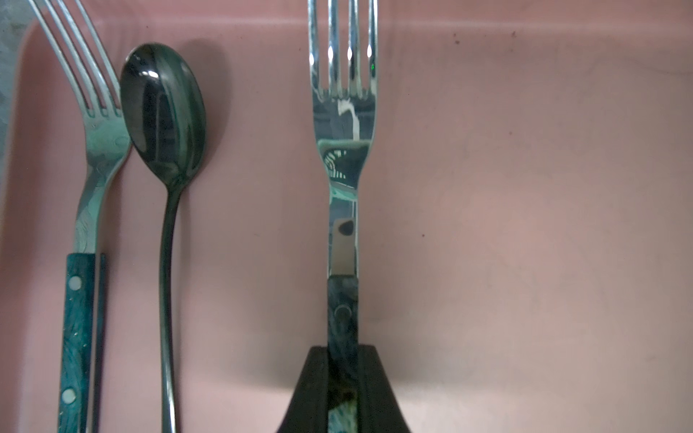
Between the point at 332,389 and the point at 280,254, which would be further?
the point at 280,254

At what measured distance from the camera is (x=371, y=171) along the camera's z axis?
112 millimetres

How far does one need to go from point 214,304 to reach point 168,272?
1.02 inches

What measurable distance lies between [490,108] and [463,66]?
0.071 feet

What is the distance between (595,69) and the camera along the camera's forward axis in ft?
0.351

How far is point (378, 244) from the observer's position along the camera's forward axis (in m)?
0.112

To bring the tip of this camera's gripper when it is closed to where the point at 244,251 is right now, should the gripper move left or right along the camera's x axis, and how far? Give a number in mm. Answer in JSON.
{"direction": "left", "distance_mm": 47}

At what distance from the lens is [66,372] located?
0.108 metres

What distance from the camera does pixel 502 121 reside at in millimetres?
110

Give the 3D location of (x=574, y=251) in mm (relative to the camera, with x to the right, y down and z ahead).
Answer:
(100, 13, 104)

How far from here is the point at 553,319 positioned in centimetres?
10.4

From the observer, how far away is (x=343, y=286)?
0.091 m

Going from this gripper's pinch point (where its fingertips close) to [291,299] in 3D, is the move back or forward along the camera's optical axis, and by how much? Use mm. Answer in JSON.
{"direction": "forward", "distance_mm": 18}

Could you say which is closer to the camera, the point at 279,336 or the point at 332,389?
the point at 332,389

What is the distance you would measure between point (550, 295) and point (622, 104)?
0.085 m

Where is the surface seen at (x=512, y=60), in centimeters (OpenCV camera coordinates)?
(7.7, -6.8, 11.0)

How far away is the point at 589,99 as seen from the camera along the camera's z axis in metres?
0.107

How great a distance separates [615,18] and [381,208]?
0.419 feet

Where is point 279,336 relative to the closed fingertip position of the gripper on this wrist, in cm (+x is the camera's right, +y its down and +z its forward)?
(-2.9, 0.1, 1.8)

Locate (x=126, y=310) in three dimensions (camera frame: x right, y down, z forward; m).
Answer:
(-0.104, 0.041, 0.117)

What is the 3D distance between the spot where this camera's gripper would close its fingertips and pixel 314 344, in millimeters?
22

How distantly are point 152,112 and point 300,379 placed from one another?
117mm

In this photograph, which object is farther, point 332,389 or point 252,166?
point 252,166

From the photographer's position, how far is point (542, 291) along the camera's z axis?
0.343 feet

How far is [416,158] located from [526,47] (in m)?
0.068
